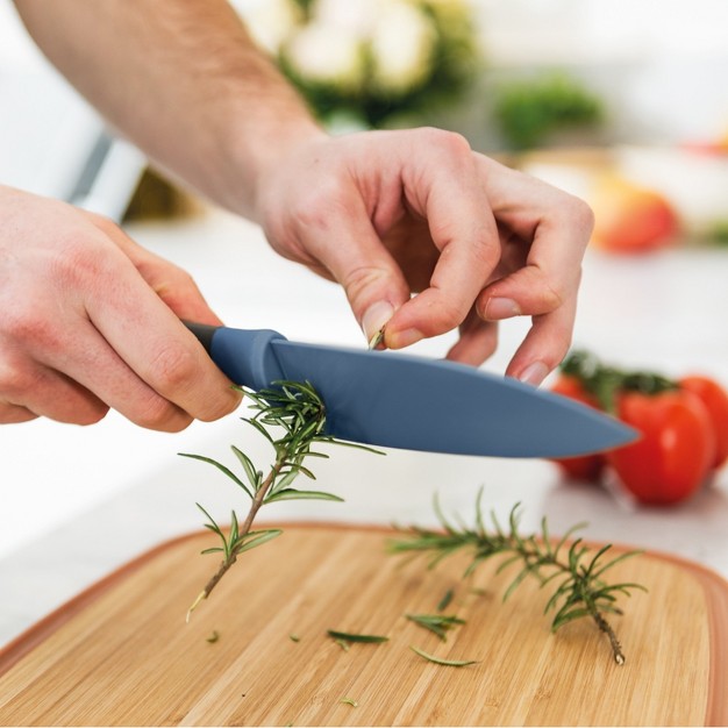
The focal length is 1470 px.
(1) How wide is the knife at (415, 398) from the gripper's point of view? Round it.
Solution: ~4 centimetres
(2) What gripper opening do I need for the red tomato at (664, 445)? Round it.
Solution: ~6 centimetres
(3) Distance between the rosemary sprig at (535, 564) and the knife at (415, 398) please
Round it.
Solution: ~12 centimetres
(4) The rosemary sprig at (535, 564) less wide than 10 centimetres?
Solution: yes
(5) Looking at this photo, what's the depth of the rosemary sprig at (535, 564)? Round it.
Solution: ~66 centimetres
